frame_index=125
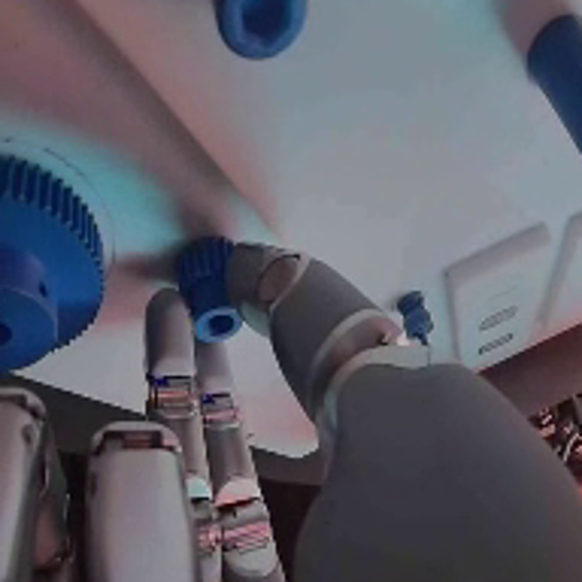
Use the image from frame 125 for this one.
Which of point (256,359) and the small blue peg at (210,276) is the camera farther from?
Point (256,359)
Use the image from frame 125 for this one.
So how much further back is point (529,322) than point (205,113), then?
Approximately 6.2 inches
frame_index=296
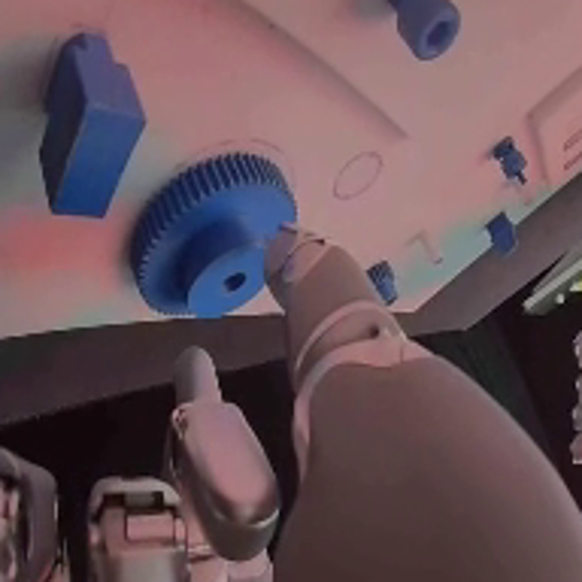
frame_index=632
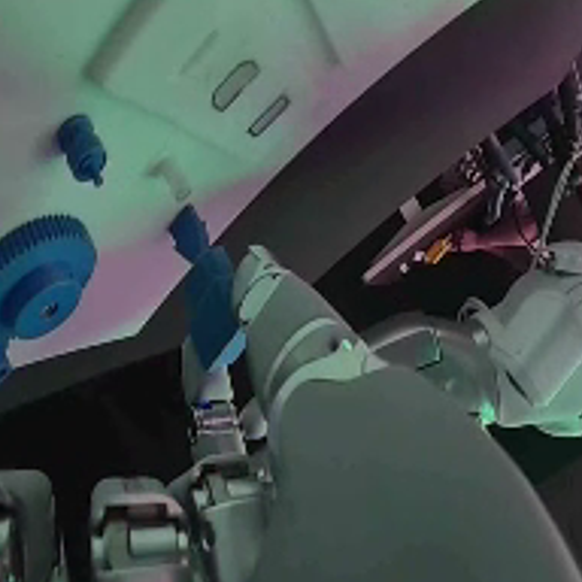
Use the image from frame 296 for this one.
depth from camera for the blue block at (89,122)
Approximately 2.7 inches
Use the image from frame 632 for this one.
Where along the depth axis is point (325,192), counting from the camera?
Approximately 15.8 inches
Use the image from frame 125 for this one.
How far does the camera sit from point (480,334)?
Approximately 9.2 inches
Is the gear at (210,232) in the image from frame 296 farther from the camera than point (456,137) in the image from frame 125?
Yes
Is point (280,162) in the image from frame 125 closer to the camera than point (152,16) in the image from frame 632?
Yes
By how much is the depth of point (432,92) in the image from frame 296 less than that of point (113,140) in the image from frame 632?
1.1 inches
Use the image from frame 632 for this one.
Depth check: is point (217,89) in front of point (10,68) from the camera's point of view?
No
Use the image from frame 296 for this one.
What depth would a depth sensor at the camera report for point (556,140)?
Approximately 8.7 inches
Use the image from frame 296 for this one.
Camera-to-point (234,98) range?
Approximately 4.5 inches
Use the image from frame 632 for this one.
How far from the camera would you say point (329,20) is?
Approximately 6.9 inches
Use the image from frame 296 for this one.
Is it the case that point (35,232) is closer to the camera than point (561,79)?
Yes
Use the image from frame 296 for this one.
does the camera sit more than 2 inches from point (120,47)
Yes
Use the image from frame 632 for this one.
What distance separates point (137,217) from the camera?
Approximately 8.7 inches
